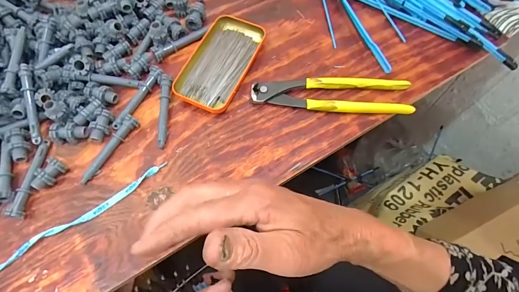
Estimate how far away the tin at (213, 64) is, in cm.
42.6
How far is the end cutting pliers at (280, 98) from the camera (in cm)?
40.8
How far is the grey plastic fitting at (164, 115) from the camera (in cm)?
39.7
